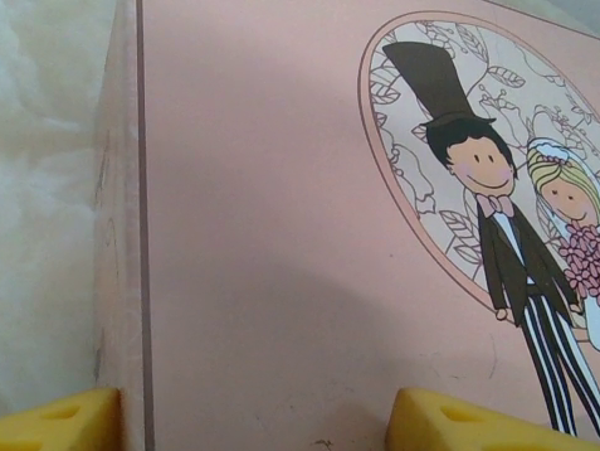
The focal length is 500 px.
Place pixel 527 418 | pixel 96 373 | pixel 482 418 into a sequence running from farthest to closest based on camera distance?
pixel 96 373, pixel 527 418, pixel 482 418

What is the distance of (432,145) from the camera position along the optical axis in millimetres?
142

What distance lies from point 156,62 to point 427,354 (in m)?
0.088

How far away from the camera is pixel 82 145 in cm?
18.7

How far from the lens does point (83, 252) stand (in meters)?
0.169

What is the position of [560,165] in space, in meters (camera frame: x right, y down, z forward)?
(0.084, -0.019, 0.167)

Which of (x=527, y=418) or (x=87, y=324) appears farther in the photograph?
(x=87, y=324)

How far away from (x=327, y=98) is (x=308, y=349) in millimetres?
66

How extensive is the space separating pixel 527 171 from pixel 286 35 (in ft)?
0.276

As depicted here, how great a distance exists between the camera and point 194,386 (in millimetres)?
83

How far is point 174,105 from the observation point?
107mm

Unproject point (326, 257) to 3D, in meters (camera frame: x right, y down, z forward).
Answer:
(0.006, 0.007, 0.107)

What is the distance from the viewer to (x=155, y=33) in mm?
114

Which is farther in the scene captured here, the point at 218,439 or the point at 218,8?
the point at 218,8

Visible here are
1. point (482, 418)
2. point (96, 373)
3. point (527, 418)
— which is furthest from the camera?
point (96, 373)

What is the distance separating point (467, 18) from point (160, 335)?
161mm

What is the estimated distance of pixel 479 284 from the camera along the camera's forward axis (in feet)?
0.412

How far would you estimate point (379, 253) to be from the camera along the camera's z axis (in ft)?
0.378

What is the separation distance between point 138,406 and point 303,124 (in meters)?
0.075

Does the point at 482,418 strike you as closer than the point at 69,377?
Yes

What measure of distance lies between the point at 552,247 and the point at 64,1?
0.715ft

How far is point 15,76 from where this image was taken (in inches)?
7.35

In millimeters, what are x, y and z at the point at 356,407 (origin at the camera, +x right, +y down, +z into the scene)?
(11, 35, 95)
